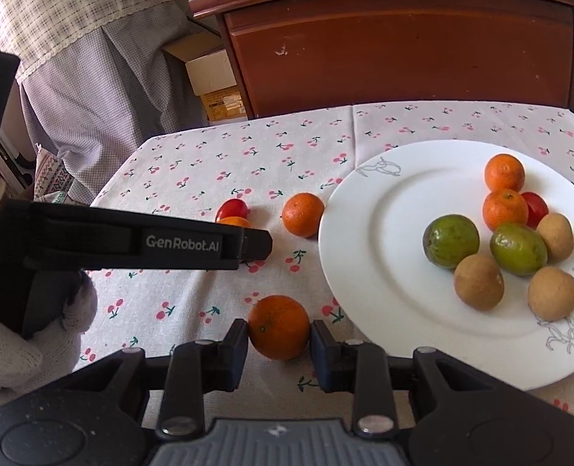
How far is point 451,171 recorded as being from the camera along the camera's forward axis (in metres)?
0.231

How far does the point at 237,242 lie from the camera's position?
0.135 m

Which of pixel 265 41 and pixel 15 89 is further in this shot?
pixel 15 89

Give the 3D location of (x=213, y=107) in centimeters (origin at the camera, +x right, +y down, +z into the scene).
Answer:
(-13.4, -23.4, 57.8)

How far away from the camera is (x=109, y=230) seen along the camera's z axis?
0.093 metres

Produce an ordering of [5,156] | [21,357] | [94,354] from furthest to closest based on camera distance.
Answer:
[5,156] > [94,354] > [21,357]

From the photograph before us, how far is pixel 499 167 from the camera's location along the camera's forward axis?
0.628 feet

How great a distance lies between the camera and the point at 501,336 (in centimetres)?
13.4

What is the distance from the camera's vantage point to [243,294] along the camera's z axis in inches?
7.90

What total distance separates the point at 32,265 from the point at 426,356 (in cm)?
12.3

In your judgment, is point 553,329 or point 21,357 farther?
point 553,329

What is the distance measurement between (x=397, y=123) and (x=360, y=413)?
30.3 cm

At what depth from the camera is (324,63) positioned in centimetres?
35.7

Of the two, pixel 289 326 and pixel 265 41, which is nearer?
pixel 289 326

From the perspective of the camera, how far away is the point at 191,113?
0.585m

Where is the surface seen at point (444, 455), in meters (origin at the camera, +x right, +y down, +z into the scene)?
(0.028, 0.038, 0.044)

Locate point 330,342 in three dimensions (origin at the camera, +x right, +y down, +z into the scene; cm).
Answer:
(1.5, 3.6, 10.6)

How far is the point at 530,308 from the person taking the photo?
0.137 m

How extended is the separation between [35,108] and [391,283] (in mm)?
670

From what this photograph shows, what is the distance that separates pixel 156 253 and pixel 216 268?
29 mm

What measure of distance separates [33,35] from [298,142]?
1.695 ft

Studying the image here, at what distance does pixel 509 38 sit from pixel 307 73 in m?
0.249

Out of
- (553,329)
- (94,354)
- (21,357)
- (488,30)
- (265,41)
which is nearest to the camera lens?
(21,357)
